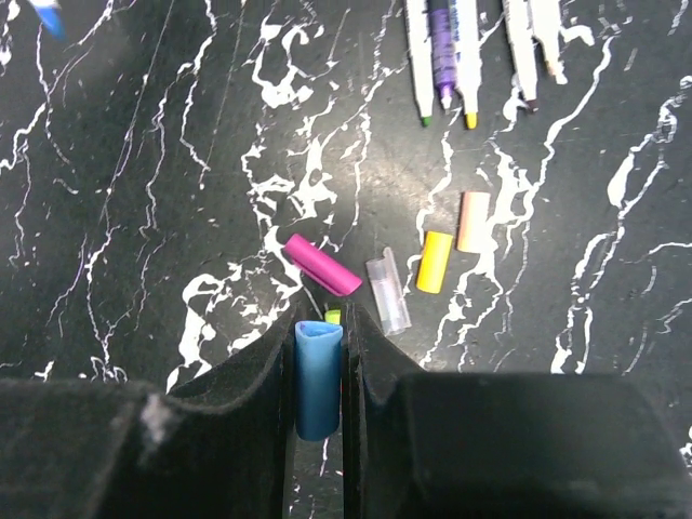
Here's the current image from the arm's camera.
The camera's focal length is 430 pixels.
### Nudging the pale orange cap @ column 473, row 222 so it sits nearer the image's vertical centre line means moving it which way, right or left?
left

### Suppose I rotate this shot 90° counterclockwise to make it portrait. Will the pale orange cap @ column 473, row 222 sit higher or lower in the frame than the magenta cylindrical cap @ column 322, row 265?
higher

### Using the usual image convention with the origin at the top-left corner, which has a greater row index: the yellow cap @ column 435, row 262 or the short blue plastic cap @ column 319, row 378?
the short blue plastic cap

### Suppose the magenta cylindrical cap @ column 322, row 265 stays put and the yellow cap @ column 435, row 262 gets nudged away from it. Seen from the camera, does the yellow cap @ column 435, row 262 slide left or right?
right

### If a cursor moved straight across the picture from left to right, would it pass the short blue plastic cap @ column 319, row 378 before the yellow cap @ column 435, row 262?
yes

